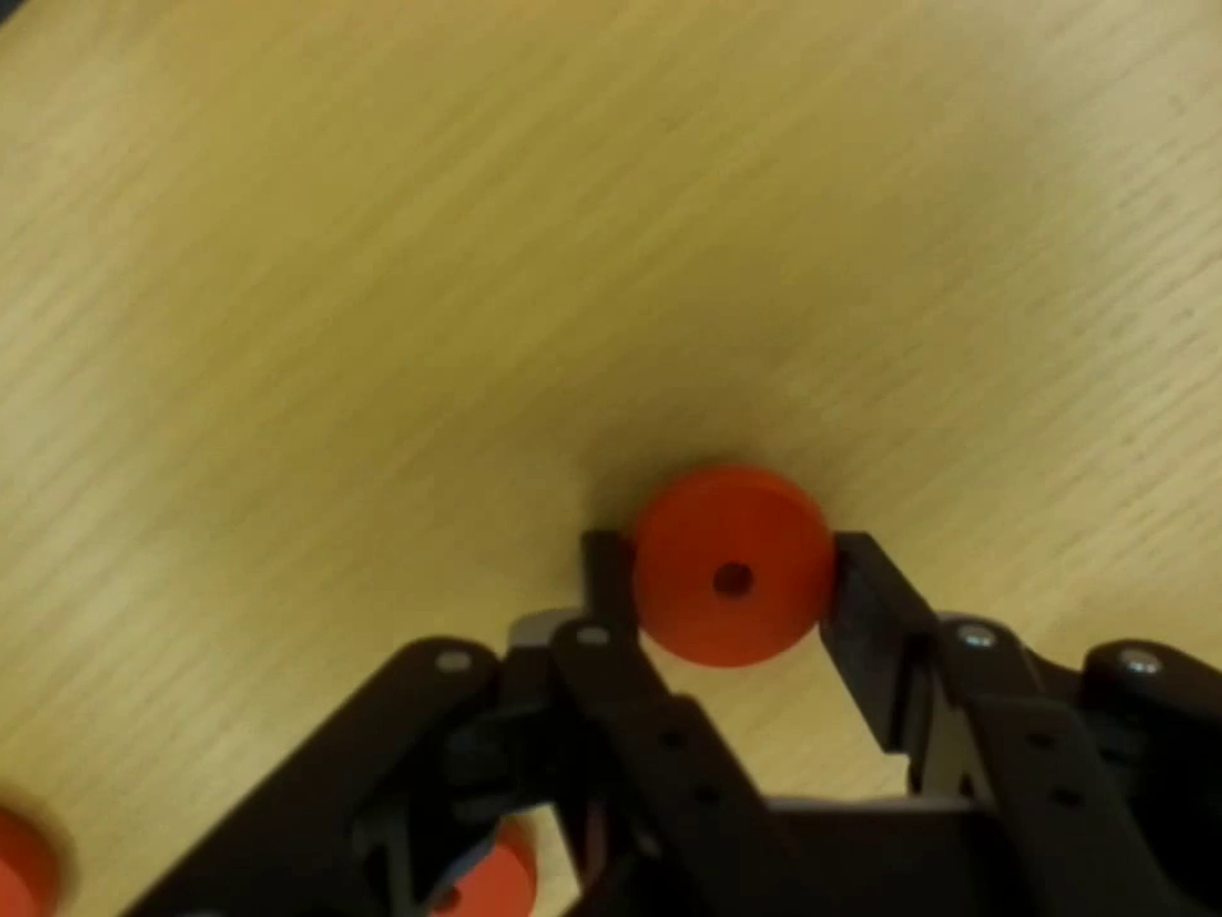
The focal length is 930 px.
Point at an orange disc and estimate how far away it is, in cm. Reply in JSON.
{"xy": [735, 539], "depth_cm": 16.1}
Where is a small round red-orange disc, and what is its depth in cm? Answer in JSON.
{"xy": [497, 880], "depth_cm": 18.6}
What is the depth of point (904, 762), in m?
0.193
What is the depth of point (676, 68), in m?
0.149
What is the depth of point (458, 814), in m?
0.117
